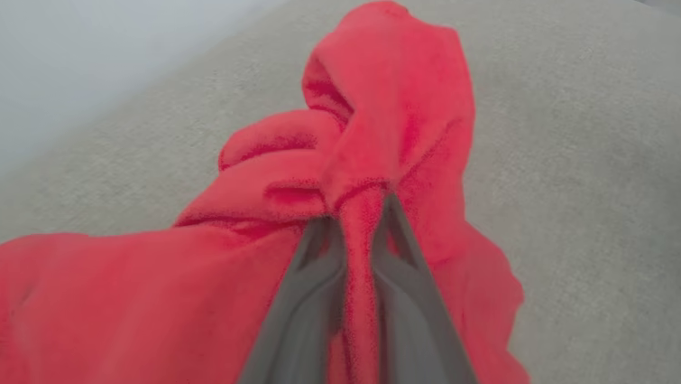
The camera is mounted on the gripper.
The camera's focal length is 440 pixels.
1. From this vantage point, how far off is the spot at (96, 82)? Measure in centimetres. A rough figure will do.
47 cm
2. how far is it the spot at (473, 42) to the spot at (614, 335)
Measure in centimetres. A rough figure will do.
27 cm
3. camera distance: the spot at (273, 59) less than the spot at (614, 335)?
No
